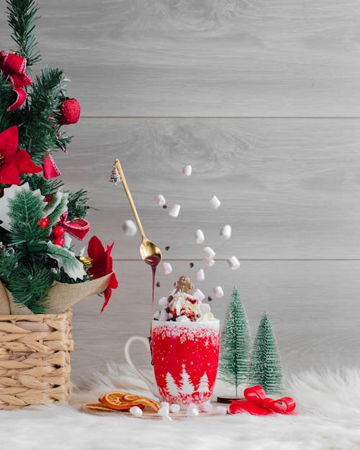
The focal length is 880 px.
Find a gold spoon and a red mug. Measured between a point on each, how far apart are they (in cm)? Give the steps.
Gold spoon: at (145, 244), depth ≈ 115.2 cm
Red mug: at (181, 360), depth ≈ 104.9 cm
Difference in the image plane ≈ 14.3 cm
Depth difference = 115.2 − 104.9 = 10.3 cm
Distance = √(difference in the image plane² + depth difference²) = √(14.3² + 10.3²) = 17.6 cm
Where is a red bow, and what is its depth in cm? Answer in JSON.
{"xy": [261, 403], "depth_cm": 103.4}
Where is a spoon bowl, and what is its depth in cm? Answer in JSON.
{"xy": [150, 253], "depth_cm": 115.6}
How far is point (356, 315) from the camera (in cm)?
125.4
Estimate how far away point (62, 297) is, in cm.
104.8
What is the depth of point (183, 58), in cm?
125.7
